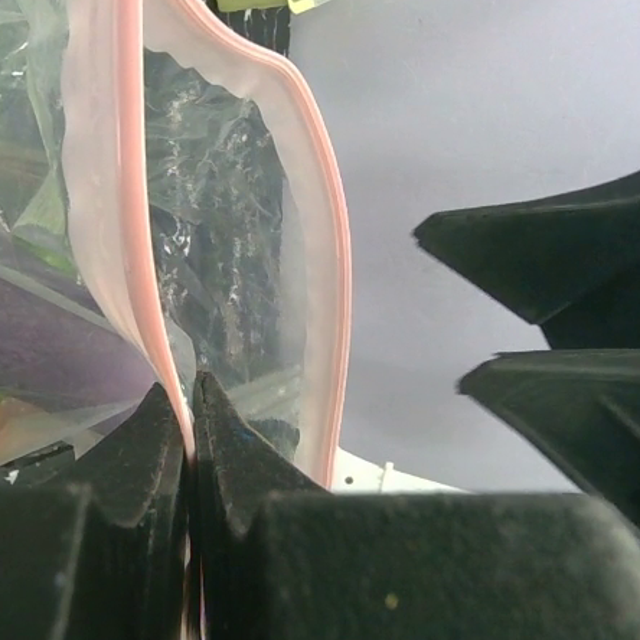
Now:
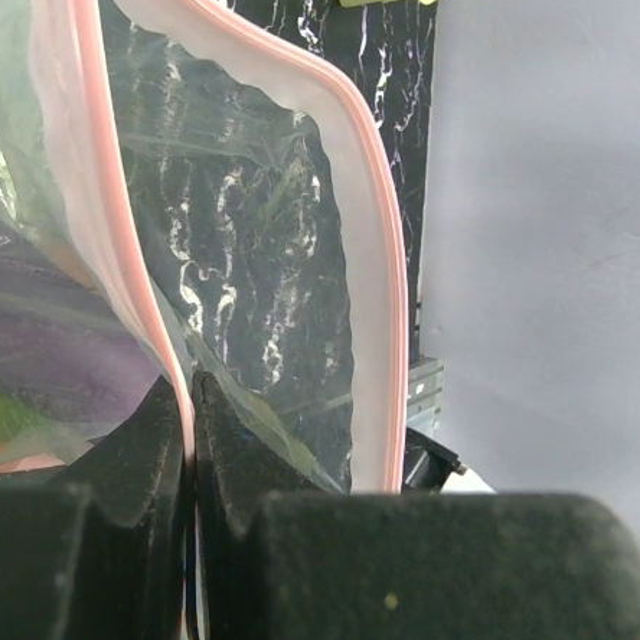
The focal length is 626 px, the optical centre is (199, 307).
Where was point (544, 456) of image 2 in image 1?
[389, 445]
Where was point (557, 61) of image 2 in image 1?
[390, 92]
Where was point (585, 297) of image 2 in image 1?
[419, 299]
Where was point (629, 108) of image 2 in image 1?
[448, 135]
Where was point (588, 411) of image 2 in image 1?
[425, 401]
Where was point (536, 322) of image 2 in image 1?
[379, 323]
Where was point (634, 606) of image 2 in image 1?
on the gripper
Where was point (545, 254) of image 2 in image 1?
[385, 261]
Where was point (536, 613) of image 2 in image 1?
on the gripper
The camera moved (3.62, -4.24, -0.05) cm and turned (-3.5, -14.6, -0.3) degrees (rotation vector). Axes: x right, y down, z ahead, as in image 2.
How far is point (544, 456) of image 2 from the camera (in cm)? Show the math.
Same point in image 1: (389, 445)
Lens distortion: small
Corrected for the turn = (389, 445) rotated by (3.5, 14.6, 0.3) degrees = (578, 421)
Shift in y = 421 - 456 = -35 px
Pixels from centre = 421 - 307 = 114 px
Depth = (focal length * move down - pixels from centre * move ahead) / shift = (626 * (-4.24) - 114 * (-0.05)) / (-35) = (-2654.24 - (-5.7)) / (-35) = -2648.54 / (-35) = 75.7 cm
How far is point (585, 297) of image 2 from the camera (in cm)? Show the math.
Same point in image 1: (419, 299)
Lens distortion: small
Corrected for the turn = (419, 299) rotated by (3.5, 14.6, 0.3) degrees = (622, 258)
Shift in y = 258 - 297 = -39 px
Pixels from centre = 258 - 307 = -49 px
Depth = (focal length * move down - pixels from centre * move ahead) / shift = (626 * (-4.24) - (-49) * (-0.05)) / (-39) = (-2654.24 - 2.45) / (-39) = -2656.69 / (-39) = 68.1 cm
